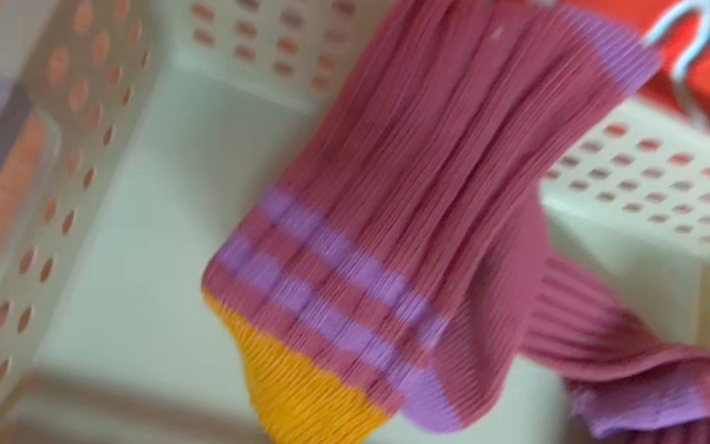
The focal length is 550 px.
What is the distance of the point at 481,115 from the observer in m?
0.153

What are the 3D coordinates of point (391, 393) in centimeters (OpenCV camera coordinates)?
(1.2, 4.6, 15.9)

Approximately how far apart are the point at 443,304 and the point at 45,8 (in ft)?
0.401

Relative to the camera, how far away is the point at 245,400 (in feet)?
0.683

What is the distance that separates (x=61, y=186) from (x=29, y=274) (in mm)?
25

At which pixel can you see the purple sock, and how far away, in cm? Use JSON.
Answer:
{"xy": [417, 205], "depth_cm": 15.8}

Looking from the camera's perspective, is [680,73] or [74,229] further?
[680,73]

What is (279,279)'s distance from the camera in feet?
0.510

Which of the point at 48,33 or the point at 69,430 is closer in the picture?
the point at 48,33

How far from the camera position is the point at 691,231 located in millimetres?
232

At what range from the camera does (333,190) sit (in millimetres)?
161

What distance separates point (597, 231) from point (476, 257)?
0.401 ft

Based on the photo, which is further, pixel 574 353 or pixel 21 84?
pixel 574 353

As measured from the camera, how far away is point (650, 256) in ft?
0.827

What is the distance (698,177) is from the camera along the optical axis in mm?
193

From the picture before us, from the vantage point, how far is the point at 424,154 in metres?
0.157

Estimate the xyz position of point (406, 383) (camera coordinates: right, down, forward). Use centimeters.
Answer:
(1.6, 4.3, 15.9)

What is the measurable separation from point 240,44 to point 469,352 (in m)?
0.131
